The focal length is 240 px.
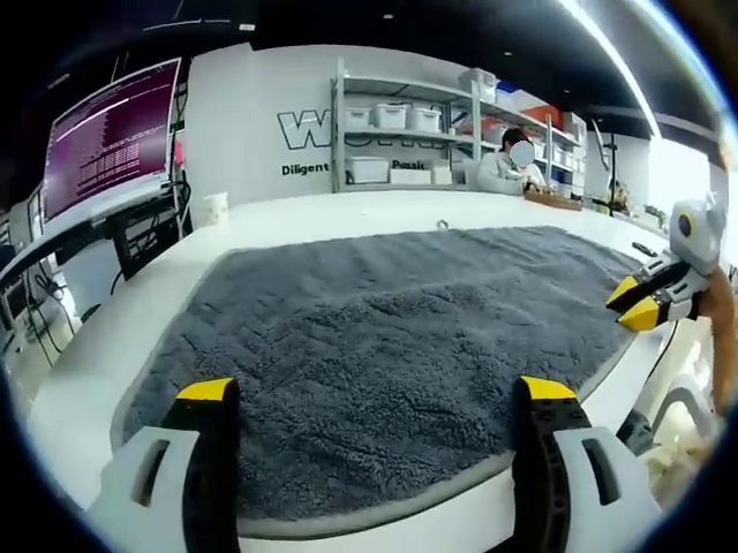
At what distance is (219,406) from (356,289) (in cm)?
14.9

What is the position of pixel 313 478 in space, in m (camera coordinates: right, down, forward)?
(-0.023, 0.077, 0.068)

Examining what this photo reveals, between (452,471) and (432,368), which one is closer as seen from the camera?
(452,471)

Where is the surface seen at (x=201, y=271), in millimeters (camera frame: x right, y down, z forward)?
(-233, -7, 271)

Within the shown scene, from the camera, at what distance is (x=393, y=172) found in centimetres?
232.4

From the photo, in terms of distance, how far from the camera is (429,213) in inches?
21.64

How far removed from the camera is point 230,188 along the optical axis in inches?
85.19

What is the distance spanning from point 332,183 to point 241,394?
2722mm

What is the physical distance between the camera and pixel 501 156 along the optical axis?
1487 mm

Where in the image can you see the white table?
[346, 210]

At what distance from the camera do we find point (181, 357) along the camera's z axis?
0.118 meters

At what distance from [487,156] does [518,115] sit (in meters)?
1.849

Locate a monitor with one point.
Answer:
(110, 138)

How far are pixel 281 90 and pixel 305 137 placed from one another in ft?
2.170

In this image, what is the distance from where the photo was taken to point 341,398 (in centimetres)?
10.7

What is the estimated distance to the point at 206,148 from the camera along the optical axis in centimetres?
185.2

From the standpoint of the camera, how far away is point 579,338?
129 millimetres

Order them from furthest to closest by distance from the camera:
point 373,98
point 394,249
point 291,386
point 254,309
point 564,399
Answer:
1. point 373,98
2. point 394,249
3. point 254,309
4. point 291,386
5. point 564,399

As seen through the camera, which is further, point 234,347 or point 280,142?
point 280,142
